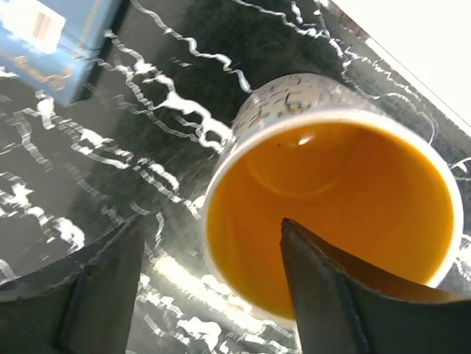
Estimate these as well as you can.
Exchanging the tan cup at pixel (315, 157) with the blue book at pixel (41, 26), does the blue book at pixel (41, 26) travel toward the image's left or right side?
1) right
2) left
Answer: 1)
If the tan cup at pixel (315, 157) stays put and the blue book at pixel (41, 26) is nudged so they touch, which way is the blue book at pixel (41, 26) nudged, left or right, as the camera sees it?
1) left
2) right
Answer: 2)
